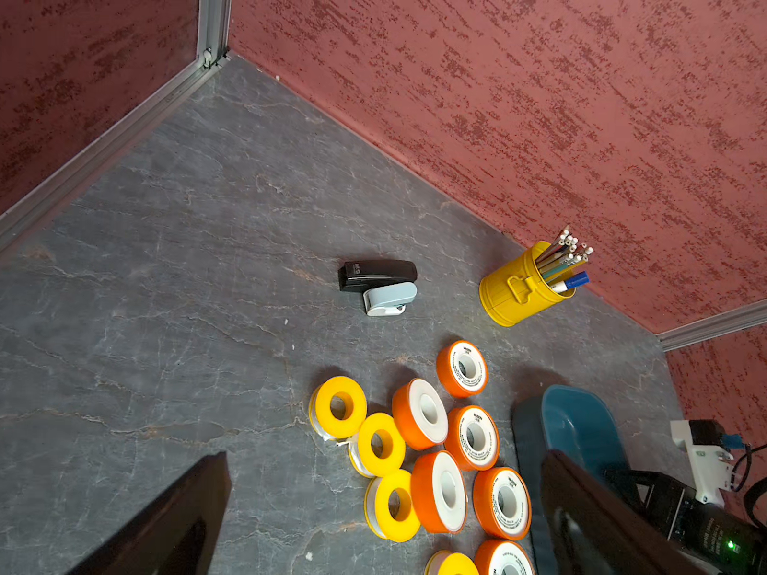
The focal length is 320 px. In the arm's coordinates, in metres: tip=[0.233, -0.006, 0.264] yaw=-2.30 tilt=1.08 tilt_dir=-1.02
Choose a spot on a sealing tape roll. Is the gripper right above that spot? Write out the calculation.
Sealing tape roll: pixel (419, 410)
Where the gripper would land: (245, 485)
Error right in the image ≈ 0.165 m
Error up in the image ≈ 0.068 m
Image right, in the arm's axes = (cos(yaw), sin(yaw)) = (cos(-2.30), sin(-2.30)) = (-0.666, -0.746)
Image up, in the arm's axes = (-sin(yaw), cos(yaw)) = (0.746, -0.666)
Move = error right × image right + error up × image up = 0.165 × (-0.666, -0.746) + 0.068 × (0.746, -0.666) = (-0.059, -0.168) m
Goal = tip + move = (0.233, -0.006) + (-0.059, -0.168) = (0.174, -0.174) m
Length of the move = √((-0.059)² + (-0.168)²) = 0.178 m
Lined up (within 0.02 m)? 0.178 ≥ 0.02, so no
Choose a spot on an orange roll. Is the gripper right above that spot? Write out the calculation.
Orange roll: pixel (473, 442)
Where the gripper would land: (245, 485)
Error right in the image ≈ 0.280 m
Error up in the image ≈ 0.047 m
Image right, in the arm's axes = (cos(yaw), sin(yaw)) = (cos(-2.30), sin(-2.30)) = (-0.666, -0.746)
Image up, in the arm's axes = (-sin(yaw), cos(yaw)) = (0.746, -0.666)
Move = error right × image right + error up × image up = 0.280 × (-0.666, -0.746) + 0.047 × (0.746, -0.666) = (-0.151, -0.240) m
Goal = tip + move = (0.233, -0.006) + (-0.151, -0.240) = (0.082, -0.246) m
Length of the move = √((-0.151)² + (-0.240)²) = 0.284 m
Lined up (within 0.02 m)? 0.284 ≥ 0.02, so no
